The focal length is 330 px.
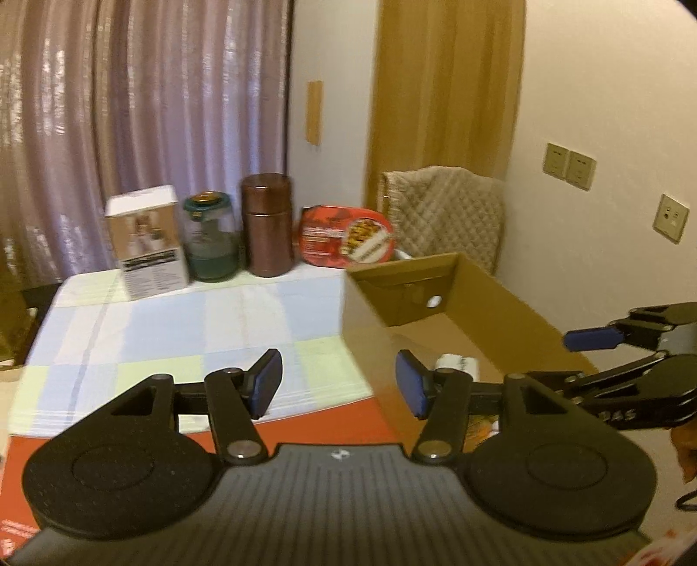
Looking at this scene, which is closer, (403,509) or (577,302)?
(403,509)

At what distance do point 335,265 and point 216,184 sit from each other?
946 mm

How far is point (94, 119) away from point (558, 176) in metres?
1.719

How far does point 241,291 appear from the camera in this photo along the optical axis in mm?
607

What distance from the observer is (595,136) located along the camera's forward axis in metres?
0.590

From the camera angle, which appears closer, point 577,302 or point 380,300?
point 380,300

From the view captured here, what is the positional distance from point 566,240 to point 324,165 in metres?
0.768

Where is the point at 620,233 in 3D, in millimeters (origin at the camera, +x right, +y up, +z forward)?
(698, 113, 589)

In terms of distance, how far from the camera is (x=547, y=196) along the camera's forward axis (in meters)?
0.791

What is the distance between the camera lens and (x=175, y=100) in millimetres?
1105

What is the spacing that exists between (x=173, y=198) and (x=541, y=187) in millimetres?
941

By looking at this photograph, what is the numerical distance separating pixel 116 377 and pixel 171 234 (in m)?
0.271

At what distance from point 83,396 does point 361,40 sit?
3.000 feet

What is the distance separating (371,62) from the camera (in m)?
0.618

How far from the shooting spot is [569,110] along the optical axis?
25.12 inches

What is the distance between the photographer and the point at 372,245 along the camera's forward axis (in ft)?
2.222

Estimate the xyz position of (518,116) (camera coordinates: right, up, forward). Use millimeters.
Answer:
(545, 499, 809)

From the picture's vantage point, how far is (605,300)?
2.150 ft

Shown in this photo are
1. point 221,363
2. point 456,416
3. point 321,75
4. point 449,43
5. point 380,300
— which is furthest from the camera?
point 321,75

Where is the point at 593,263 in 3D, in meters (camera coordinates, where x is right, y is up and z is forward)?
(0.674, 0.040, 0.684)

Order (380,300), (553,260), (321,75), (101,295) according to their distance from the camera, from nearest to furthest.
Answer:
(380,300) < (101,295) < (553,260) < (321,75)

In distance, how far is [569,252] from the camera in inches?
29.66

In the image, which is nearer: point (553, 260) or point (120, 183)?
point (553, 260)
